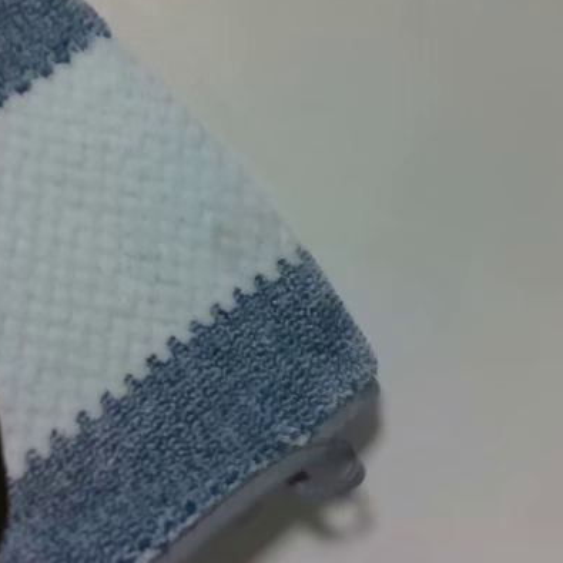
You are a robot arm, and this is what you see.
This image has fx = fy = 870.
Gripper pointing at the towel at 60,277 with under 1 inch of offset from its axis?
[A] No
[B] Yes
A
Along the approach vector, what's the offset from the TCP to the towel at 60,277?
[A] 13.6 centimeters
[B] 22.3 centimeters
A
